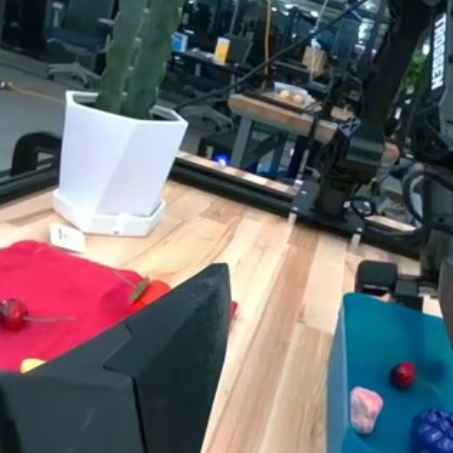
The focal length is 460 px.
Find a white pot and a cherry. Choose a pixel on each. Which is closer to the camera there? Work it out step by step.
White pot: pixel (119, 150), depth ≈ 50.1 cm
Cherry: pixel (405, 369), depth ≈ 42.1 cm
Compare the depths: 42.1 < 50.1
Closer to the camera: cherry
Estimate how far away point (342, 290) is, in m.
0.59
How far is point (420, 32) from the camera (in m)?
0.63
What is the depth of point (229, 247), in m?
0.61
